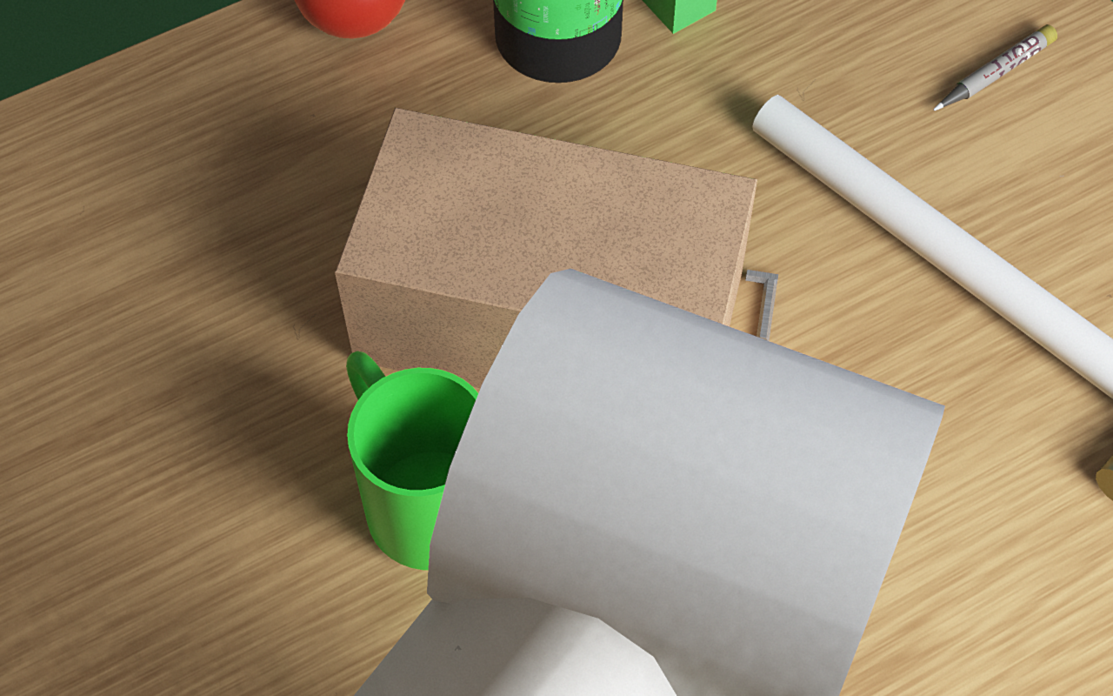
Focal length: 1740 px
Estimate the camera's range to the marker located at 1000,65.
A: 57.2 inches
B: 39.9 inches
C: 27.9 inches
B: 39.9 inches

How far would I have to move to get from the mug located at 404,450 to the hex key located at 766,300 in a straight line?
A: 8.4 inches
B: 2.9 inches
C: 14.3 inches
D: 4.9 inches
A: 8.4 inches

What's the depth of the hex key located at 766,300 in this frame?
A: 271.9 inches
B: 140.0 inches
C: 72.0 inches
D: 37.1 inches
D: 37.1 inches

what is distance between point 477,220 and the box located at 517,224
0.8 inches.

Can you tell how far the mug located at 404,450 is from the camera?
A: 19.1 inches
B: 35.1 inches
B: 35.1 inches

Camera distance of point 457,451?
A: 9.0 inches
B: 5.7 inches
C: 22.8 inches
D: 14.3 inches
D: 14.3 inches

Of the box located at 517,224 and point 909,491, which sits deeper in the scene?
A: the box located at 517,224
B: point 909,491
A: the box located at 517,224

